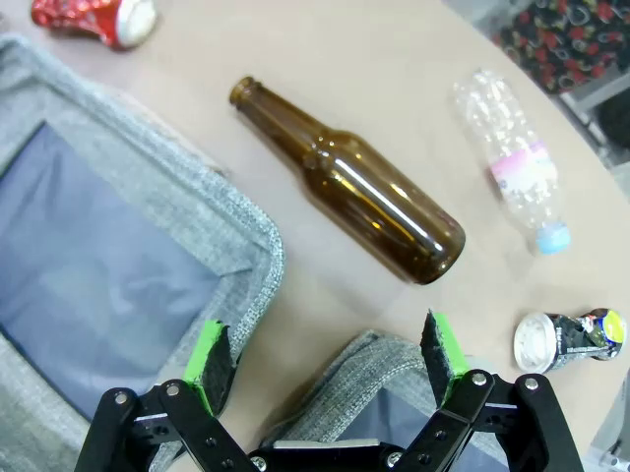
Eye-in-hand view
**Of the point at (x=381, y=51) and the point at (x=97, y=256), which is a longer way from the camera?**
Farther: the point at (x=381, y=51)

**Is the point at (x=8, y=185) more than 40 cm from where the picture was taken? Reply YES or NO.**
NO

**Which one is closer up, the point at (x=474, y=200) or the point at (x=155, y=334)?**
The point at (x=155, y=334) is nearer.

